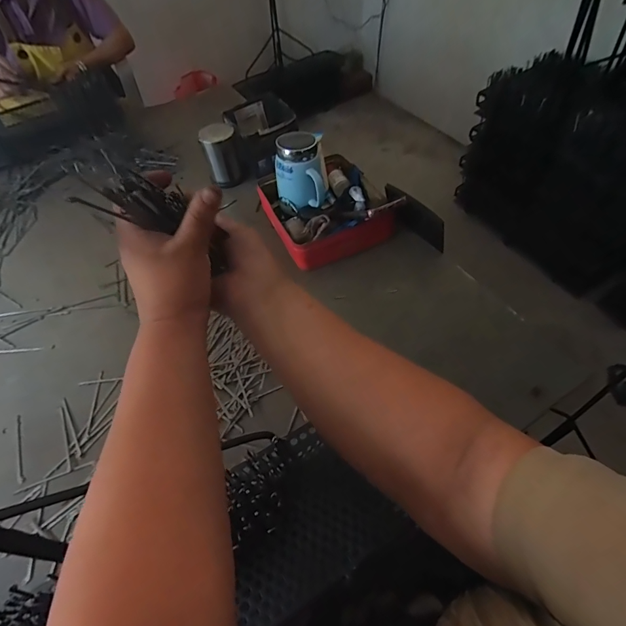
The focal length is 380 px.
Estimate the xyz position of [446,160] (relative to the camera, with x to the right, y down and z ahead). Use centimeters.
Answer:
(51.2, -58.4, 145.5)

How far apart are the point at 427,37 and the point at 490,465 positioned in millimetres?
1782

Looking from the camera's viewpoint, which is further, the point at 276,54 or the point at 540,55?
the point at 276,54

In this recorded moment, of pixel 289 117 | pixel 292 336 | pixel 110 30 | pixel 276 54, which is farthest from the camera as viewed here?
pixel 276 54

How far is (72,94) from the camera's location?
92.2cm

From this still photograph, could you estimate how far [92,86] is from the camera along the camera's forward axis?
95.0 centimetres

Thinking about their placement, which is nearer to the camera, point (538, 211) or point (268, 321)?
point (268, 321)

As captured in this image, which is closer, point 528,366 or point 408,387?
point 408,387

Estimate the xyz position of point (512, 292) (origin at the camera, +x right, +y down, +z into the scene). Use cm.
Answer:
(73.4, -7.6, 140.0)

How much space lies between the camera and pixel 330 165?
0.82 metres

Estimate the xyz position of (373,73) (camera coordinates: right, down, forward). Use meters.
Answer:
(0.302, -1.192, 1.896)

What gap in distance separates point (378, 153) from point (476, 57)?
1.635 ft

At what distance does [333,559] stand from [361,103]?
1.97 metres

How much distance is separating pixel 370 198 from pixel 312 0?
1.48m

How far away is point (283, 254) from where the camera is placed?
0.72 m

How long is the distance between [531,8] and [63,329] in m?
1.50

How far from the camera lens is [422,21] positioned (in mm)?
1512

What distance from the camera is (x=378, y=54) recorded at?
1.80 metres

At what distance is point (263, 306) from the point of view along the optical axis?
12.63 inches

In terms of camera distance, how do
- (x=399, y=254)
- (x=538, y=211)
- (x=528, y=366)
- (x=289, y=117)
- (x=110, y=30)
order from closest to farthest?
(x=528, y=366)
(x=399, y=254)
(x=289, y=117)
(x=110, y=30)
(x=538, y=211)

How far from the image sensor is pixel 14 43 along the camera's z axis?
39.72 inches

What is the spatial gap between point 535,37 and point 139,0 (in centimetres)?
141.6

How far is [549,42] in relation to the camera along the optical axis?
110.4 cm
